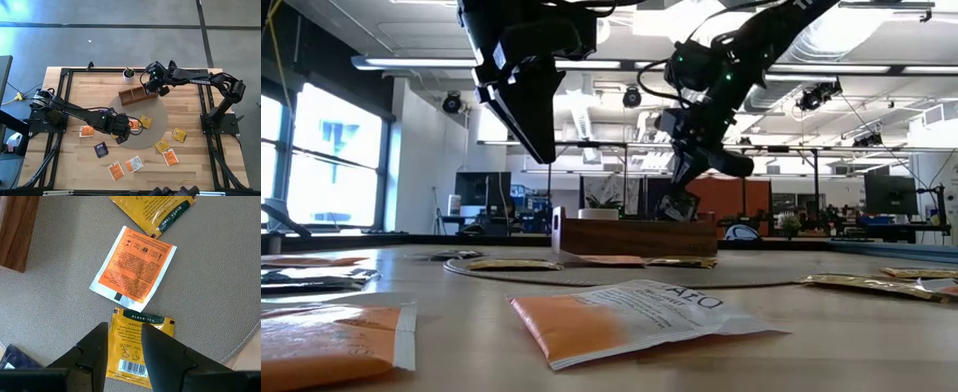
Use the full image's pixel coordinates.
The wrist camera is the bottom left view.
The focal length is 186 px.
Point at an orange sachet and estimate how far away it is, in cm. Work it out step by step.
Position in the image: (135, 267)
Edges: (115, 302), (149, 236)
Size in pixels = sqrt((149 - 115)**2 + (302 - 236)**2) = 74 px
Real size ~ 8.2 cm
Distance = focal length * real size / size in pixels = 186 * 8.2 / 74 = 20.6 cm
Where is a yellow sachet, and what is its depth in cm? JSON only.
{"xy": [134, 353], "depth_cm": 19.9}
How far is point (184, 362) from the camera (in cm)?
6.4
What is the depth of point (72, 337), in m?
0.217
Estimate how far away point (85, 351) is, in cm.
6.9
